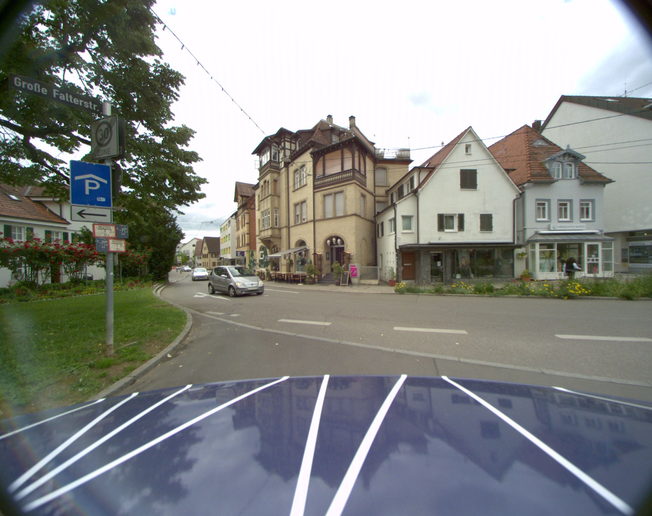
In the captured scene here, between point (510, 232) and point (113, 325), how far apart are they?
1998cm

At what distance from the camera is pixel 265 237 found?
79.6 ft

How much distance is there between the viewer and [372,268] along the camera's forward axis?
20324mm

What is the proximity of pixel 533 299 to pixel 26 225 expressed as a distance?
3311 centimetres

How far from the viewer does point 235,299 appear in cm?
1119

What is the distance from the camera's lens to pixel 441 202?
14.8m

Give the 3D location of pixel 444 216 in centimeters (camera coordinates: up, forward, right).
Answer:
(284, 1478, 753)

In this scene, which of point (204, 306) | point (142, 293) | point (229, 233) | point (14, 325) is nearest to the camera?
point (14, 325)

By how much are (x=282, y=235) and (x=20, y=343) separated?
64.8 feet

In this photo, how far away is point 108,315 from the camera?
6.55m

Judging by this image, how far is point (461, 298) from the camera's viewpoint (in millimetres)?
10641

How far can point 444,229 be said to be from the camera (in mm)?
14832

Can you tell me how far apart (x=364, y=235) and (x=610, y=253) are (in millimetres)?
18740

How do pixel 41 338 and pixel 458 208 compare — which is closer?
pixel 41 338

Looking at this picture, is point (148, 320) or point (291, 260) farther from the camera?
point (291, 260)

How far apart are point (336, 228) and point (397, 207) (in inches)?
194

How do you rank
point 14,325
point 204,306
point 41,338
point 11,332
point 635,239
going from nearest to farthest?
1. point 41,338
2. point 11,332
3. point 14,325
4. point 204,306
5. point 635,239

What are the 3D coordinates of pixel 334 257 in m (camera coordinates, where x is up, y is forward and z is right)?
(0.23, 19.19, 0.64)

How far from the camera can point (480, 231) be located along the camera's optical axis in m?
15.0

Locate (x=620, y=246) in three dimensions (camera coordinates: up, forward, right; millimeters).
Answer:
(1078, 17128, 21948)

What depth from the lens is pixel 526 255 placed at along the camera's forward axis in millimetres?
15019

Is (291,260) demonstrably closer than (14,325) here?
No

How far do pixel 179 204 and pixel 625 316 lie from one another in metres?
15.1
